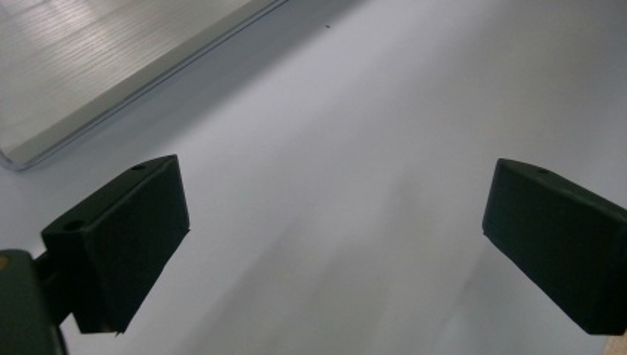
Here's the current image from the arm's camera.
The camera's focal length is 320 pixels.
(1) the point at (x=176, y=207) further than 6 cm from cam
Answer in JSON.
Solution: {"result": true}
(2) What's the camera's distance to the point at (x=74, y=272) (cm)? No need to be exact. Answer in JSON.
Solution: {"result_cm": 6}
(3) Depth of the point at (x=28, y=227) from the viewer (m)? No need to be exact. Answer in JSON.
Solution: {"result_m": 0.15}
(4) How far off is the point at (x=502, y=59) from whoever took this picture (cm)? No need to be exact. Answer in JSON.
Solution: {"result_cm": 19}
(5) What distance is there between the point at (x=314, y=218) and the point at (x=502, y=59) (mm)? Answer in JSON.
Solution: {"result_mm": 152}
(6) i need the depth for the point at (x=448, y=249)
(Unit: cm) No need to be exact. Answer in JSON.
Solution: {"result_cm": 13}
